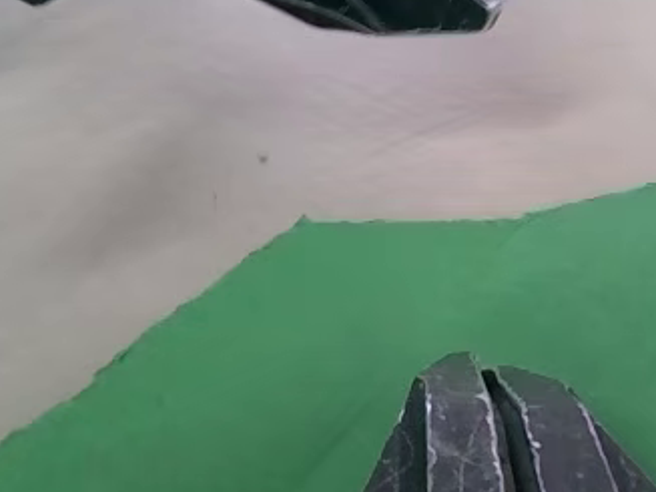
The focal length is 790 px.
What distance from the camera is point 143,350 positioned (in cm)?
13.6

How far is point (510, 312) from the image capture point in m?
0.12

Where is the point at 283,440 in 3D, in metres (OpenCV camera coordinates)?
(-0.006, 0.028, 0.113)

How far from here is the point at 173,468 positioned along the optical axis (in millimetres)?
113

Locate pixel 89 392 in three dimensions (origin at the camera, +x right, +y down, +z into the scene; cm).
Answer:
(-3.8, 2.4, 13.3)

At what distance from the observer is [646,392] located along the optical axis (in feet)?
0.33

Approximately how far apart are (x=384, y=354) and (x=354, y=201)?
1.96 inches

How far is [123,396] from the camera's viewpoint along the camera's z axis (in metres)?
0.13

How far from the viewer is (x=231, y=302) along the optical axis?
0.452ft

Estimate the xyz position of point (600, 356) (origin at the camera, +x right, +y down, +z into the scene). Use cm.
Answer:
(3.8, 1.5, 10.6)

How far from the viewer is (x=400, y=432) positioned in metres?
0.08

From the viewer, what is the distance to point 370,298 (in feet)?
0.43

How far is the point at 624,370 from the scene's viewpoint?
10.3cm
